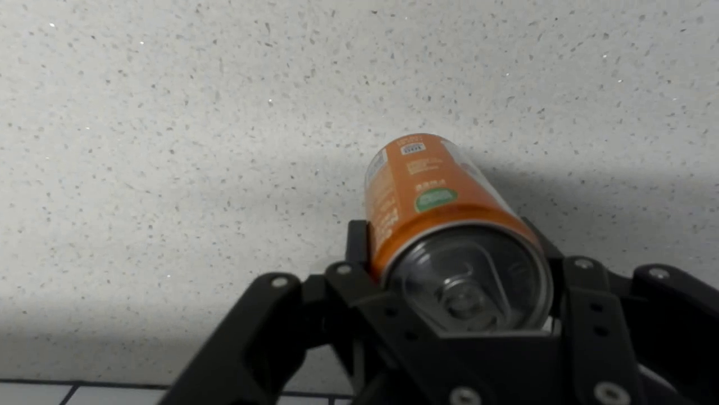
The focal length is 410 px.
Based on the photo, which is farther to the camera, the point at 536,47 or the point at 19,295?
the point at 19,295

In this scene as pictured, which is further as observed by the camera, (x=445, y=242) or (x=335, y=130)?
(x=335, y=130)

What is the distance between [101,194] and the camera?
259 mm

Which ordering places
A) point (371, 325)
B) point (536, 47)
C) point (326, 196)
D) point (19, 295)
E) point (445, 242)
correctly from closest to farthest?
point (371, 325) → point (445, 242) → point (536, 47) → point (326, 196) → point (19, 295)

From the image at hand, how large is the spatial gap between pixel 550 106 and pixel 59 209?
0.31 m

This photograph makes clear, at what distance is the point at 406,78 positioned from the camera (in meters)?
0.23

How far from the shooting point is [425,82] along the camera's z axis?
232 mm

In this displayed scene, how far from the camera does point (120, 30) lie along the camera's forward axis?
0.22m

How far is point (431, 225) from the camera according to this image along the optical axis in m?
0.13

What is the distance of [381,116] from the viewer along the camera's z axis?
239 millimetres

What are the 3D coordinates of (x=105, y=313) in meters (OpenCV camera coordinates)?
(-0.187, 0.084, 0.298)

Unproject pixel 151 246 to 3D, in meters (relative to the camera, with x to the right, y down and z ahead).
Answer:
(-0.142, 0.033, 0.275)

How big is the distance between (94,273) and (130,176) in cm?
8.3

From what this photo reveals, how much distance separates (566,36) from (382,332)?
207 millimetres

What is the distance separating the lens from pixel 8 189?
0.26 m

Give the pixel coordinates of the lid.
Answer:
[469,264]

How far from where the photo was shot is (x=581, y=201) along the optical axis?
0.26 m

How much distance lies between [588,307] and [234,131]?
0.677 feet
